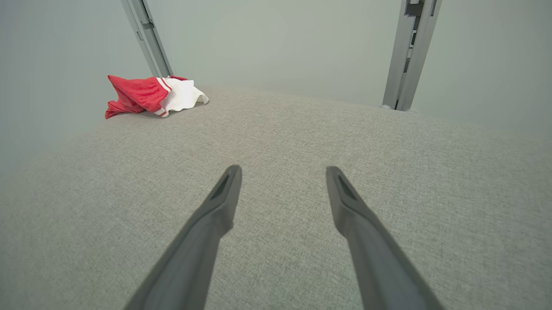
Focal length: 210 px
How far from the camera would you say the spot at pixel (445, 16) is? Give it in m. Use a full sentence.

The camera sees the spot at pixel (445, 16) at a depth of 0.44 meters.

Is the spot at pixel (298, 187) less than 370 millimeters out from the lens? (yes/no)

yes

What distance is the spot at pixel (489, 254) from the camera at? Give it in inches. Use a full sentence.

From the lens, the spot at pixel (489, 254) is about 6 inches away.

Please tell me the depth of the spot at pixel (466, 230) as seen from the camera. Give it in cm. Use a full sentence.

The distance between the lens and the spot at pixel (466, 230) is 16 centimeters.

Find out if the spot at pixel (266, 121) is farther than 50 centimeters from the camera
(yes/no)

no

